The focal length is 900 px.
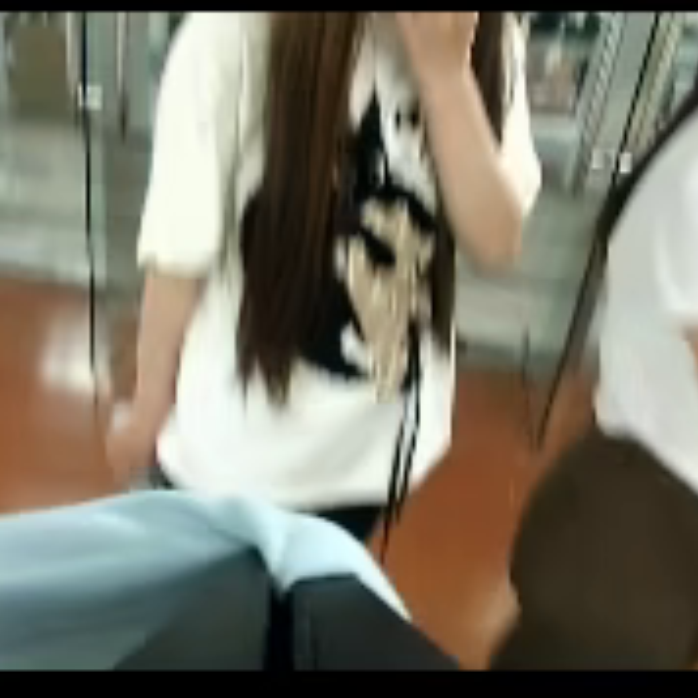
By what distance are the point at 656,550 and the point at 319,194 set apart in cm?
46.9

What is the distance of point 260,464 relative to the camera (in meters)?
1.03

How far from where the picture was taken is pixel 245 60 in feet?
2.79

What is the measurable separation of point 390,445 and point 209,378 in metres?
0.22

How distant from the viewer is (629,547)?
0.88 m

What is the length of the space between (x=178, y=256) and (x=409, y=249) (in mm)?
238

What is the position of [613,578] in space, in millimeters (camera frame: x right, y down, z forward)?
(256, 223, 888)

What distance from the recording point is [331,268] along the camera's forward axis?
934 mm

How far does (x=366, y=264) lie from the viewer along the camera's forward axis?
93.5 cm

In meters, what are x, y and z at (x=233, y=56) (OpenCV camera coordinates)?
(-0.108, -0.273, 0.847)

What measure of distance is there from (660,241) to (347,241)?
29.7cm

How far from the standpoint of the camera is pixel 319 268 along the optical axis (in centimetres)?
93.1

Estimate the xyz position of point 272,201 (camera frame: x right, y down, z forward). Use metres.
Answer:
(-0.076, -0.146, 0.894)

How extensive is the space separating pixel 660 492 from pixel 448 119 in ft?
1.31

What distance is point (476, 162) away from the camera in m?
0.89

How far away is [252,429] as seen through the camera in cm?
101.3

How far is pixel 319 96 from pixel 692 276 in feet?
1.19

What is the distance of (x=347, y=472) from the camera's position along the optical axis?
1.04 m
